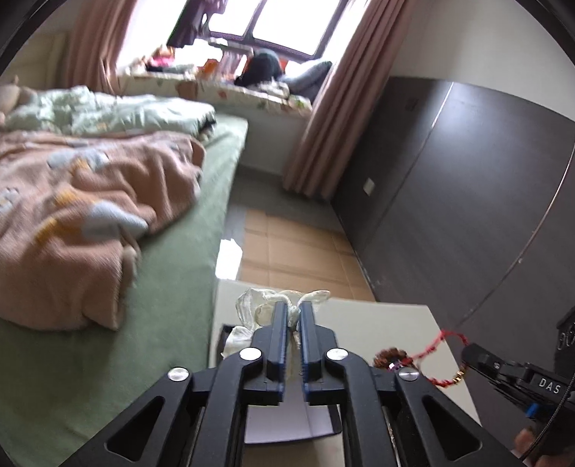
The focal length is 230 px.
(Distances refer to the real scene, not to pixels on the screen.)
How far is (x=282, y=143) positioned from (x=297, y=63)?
1252 mm

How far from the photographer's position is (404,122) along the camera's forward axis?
3.828ft

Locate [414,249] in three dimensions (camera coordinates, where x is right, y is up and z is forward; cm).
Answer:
(57.8, -6.6, 95.1)

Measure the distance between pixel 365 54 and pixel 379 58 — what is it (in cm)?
13.0

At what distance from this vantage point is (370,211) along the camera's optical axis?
53.45 inches

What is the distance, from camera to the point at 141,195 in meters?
0.340

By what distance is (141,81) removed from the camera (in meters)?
1.203

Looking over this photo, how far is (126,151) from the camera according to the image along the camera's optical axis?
359 millimetres

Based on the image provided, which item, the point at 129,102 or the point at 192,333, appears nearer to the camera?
the point at 192,333

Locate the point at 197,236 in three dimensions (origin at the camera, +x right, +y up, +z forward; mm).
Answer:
(-156, -4, 386)

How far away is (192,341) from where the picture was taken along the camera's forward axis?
0.234 m

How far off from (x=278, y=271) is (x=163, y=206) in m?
0.759

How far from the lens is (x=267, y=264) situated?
108.1cm

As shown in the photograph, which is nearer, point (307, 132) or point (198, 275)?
point (198, 275)

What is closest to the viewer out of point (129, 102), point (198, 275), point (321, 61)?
point (198, 275)

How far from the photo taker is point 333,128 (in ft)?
4.821

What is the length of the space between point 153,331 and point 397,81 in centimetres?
184.0
